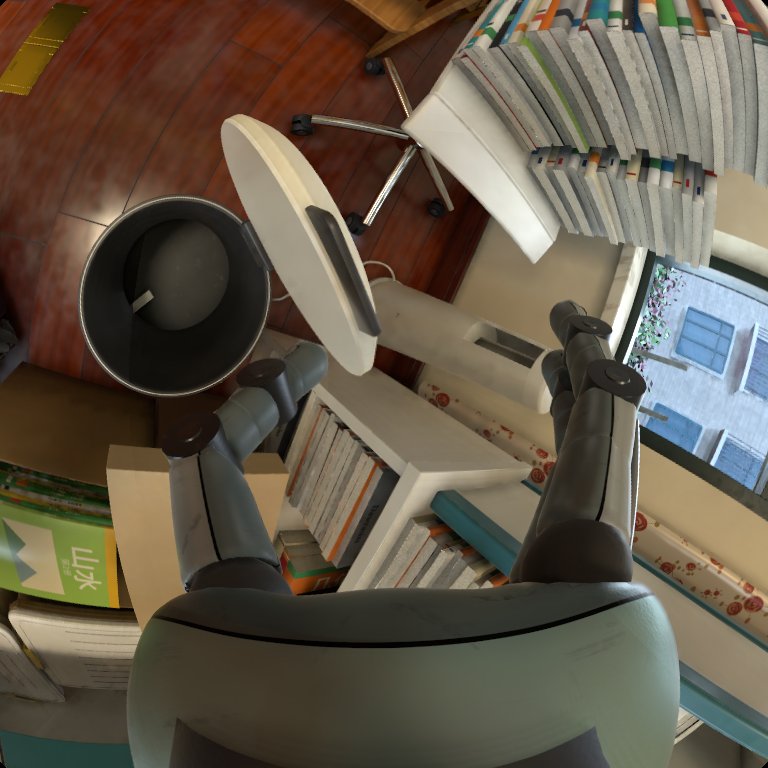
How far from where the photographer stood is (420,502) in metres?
0.331

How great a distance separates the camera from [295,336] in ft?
2.609

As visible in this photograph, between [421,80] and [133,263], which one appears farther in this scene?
[421,80]

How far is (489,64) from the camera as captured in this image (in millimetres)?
239

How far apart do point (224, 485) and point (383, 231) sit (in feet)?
2.840

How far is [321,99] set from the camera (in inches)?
21.74

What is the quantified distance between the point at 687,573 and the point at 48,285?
4.326ft

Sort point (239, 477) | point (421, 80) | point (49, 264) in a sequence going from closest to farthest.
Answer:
point (239, 477) < point (49, 264) < point (421, 80)

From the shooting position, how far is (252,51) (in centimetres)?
40.3

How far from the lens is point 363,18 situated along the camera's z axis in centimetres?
46.4

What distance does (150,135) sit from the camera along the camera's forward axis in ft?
1.290

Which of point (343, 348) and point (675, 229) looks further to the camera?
point (675, 229)

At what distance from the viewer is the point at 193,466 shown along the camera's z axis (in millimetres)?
67

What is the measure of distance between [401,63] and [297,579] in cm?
125.8

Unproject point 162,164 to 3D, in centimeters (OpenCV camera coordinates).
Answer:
(-44.7, -44.3, 44.1)

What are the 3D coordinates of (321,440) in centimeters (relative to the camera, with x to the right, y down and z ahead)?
(-9.3, 8.4, 47.3)

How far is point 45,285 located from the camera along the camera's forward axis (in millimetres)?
380

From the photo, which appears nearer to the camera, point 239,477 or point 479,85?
point 239,477

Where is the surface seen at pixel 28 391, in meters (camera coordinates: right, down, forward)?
(-0.668, 0.014, 0.345)

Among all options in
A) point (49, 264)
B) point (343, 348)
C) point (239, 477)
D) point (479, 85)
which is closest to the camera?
point (239, 477)

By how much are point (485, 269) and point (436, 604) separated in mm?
933

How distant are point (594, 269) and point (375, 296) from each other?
0.550 m

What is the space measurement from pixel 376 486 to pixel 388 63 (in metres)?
0.897
